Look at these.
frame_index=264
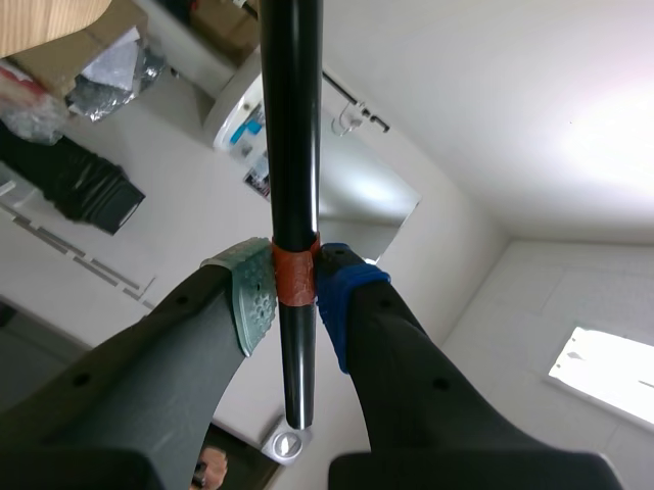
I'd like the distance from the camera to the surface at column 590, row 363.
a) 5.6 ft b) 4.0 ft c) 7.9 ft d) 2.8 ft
a
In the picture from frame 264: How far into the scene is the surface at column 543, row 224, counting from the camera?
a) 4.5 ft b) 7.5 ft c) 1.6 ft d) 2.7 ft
b
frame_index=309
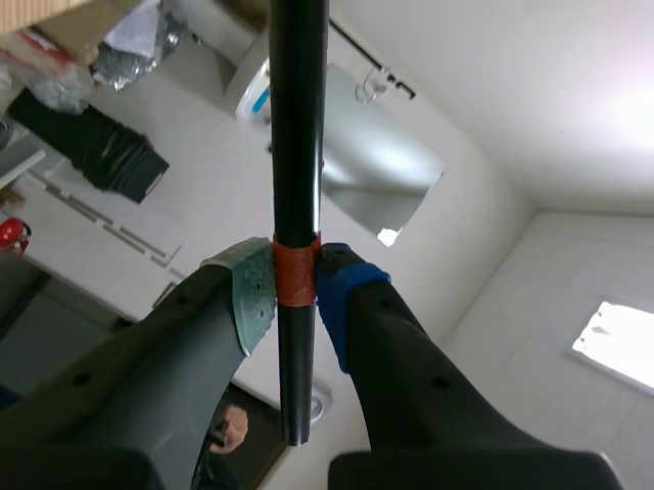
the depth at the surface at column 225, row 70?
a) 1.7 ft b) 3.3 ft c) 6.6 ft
c
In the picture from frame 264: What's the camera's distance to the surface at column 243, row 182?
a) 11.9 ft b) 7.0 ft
b
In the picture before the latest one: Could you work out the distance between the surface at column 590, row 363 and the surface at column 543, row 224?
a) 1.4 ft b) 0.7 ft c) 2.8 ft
c
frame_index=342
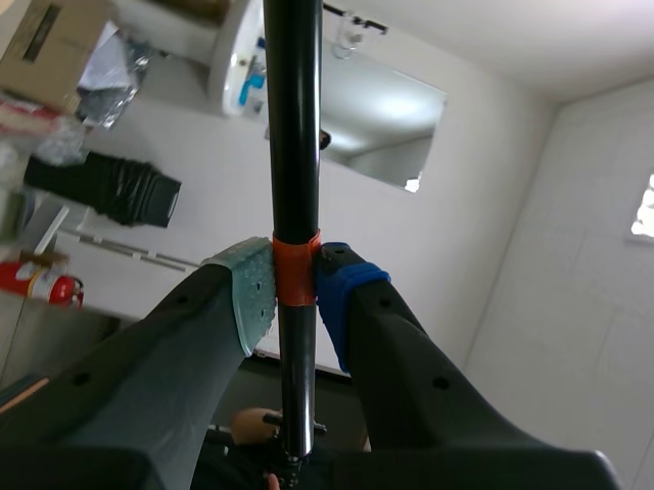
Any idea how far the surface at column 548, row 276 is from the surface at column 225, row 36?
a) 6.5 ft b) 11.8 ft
a
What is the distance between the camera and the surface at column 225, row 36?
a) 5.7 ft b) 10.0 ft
a
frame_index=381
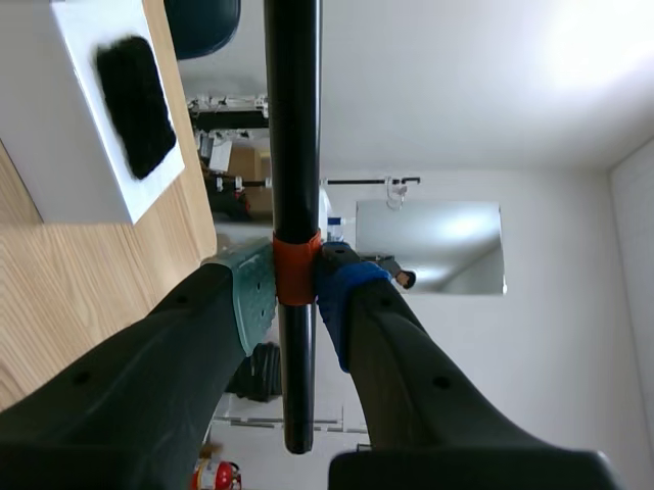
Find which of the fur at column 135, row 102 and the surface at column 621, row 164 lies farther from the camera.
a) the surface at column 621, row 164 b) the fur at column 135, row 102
a
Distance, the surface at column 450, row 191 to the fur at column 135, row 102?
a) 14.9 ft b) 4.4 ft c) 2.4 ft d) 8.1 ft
d
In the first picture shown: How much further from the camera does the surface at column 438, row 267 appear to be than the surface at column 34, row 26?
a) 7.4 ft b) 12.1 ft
a
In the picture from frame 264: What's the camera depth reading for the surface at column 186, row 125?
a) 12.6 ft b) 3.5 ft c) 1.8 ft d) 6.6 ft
d
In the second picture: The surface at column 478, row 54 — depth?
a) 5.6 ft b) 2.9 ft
a
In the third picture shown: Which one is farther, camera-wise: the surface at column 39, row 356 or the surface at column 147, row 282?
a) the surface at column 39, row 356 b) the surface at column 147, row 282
a
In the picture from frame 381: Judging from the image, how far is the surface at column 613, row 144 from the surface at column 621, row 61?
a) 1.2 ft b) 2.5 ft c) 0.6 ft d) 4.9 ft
b
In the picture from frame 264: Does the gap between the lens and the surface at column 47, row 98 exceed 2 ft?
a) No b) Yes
b
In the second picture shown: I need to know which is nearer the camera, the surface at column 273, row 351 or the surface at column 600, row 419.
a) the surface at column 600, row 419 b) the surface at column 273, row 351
a
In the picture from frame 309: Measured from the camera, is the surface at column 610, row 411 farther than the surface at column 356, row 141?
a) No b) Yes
a
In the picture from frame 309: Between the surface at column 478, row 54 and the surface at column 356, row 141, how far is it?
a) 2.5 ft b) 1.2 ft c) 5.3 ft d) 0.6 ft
a
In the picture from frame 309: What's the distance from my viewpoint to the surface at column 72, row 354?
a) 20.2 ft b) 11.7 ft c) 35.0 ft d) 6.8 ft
b
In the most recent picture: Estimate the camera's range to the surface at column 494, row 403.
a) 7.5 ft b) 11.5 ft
a
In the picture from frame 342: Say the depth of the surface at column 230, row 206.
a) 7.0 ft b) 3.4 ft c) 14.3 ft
a
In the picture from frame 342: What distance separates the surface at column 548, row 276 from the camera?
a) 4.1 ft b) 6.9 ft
b
